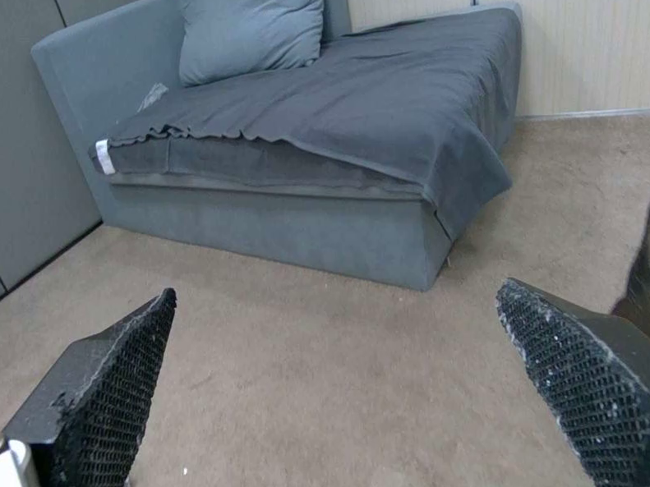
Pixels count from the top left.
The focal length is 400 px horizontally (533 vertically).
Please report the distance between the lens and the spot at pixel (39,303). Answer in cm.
Roughly 121.4 cm.

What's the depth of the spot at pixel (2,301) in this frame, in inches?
Maybe 50.1 in.

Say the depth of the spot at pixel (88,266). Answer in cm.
133.2 cm or so.

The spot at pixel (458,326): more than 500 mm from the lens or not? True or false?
True

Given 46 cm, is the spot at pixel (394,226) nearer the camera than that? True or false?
False

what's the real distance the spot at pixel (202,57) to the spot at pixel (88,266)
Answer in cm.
My estimate is 68.7 cm.

